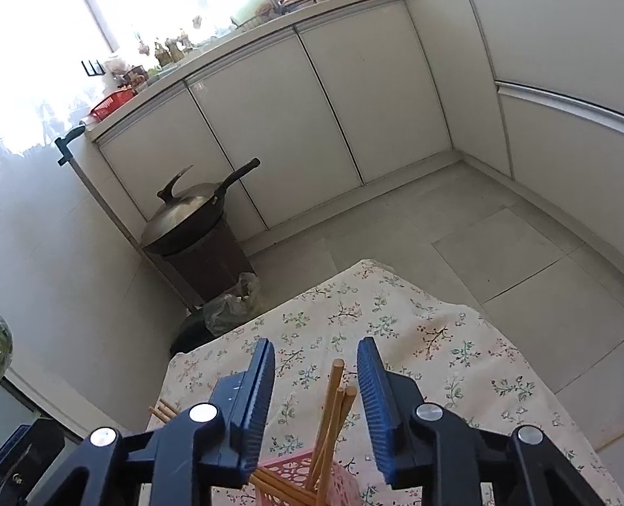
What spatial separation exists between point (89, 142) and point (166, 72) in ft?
2.018

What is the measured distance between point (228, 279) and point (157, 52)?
1.216m

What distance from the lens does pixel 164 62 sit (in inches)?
53.66

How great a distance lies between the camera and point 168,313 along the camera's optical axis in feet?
3.560

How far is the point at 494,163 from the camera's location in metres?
0.983

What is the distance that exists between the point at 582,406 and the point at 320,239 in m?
1.025

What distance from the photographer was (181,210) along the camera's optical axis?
921mm

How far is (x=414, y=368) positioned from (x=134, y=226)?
42.14 inches

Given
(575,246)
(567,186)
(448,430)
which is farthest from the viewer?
(575,246)

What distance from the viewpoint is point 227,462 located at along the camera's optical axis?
0.214ft

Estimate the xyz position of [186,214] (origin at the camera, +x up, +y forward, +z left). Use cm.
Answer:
(11.0, 90.5, 35.4)

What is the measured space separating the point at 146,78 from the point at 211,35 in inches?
15.22

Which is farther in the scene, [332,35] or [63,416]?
[332,35]

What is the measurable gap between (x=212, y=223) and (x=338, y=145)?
0.532 meters

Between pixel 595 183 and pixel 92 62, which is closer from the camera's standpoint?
pixel 595 183

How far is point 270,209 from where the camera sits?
4.159ft

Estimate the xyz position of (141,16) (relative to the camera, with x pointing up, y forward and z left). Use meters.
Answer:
(1.237, 1.265, 0.878)

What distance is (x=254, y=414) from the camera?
0.083m

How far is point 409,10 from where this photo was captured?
925 millimetres

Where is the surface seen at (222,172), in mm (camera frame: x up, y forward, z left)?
(287, 1155, 318)

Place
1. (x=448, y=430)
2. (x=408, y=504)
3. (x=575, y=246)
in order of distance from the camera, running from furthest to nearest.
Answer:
(x=575, y=246)
(x=408, y=504)
(x=448, y=430)

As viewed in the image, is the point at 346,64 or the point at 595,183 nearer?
the point at 595,183

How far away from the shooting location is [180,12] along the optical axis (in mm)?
1291
